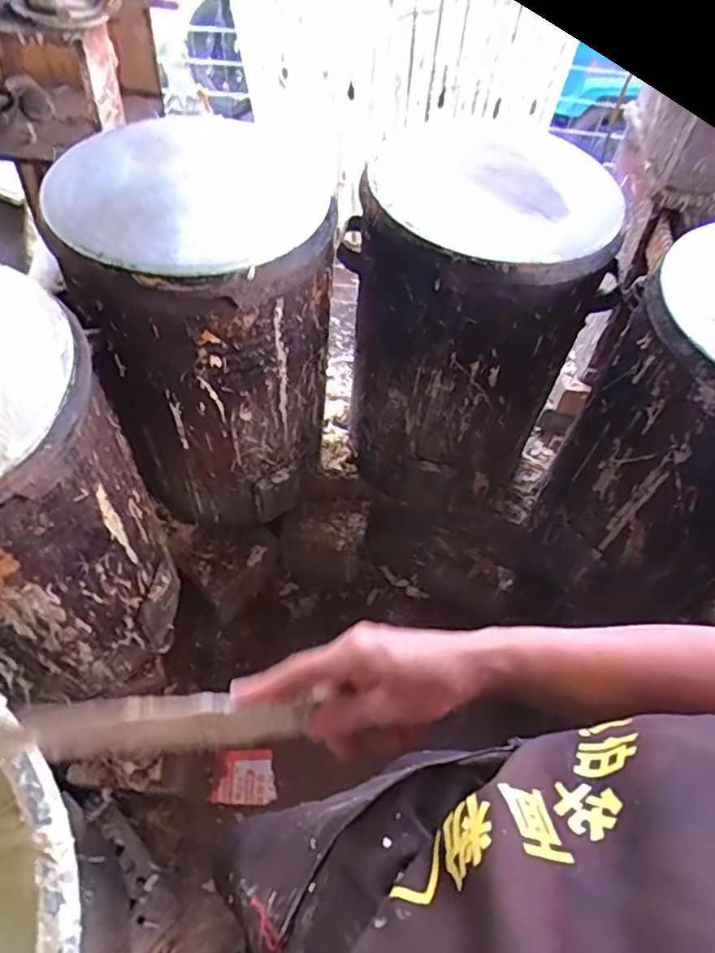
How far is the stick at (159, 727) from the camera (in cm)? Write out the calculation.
Edge pixels: (0, 737), (311, 714)
True span ≈ 19.3 cm
Span in the image = √((311 − 0)² + (737 − 714)²) = 312 px
Focal length ≈ 610 px
Distance from the camera = focal length × true span / span in the image = 610 × 19.3 / 312 = 37.7 cm
